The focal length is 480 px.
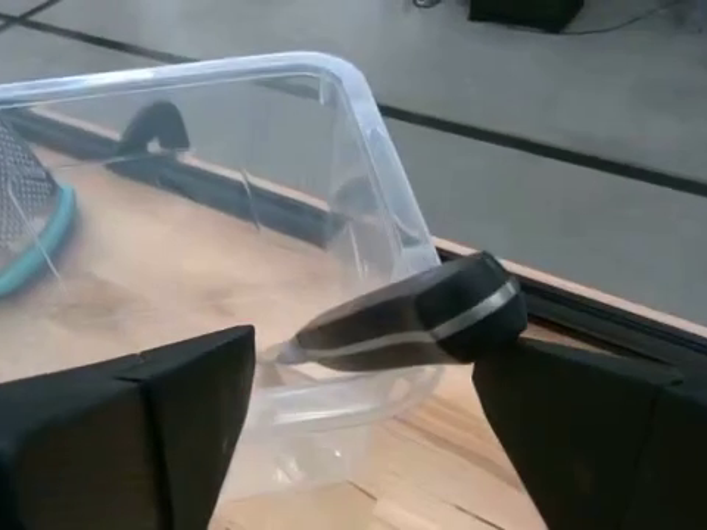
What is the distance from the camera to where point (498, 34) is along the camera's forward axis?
8.005 feet

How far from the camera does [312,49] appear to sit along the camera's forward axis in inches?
93.82

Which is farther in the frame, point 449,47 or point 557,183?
point 449,47

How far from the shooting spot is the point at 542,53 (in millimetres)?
2310

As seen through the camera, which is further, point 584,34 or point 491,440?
point 584,34

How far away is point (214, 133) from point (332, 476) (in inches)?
7.65

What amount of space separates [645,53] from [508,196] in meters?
1.248

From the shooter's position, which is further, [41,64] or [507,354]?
[41,64]

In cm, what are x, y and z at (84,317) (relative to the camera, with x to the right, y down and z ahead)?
(-18.3, 3.6, 31.0)

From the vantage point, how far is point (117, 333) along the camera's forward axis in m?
0.303

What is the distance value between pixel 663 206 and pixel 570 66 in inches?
36.33

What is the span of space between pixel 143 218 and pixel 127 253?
37 mm

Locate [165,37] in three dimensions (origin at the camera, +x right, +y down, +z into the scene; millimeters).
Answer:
(-995, -1205, 2450)

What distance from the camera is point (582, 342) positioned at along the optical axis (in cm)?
30.2

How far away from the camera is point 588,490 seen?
7.4 cm

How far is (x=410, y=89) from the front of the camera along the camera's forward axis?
84.93 inches

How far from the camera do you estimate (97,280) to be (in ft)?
1.083
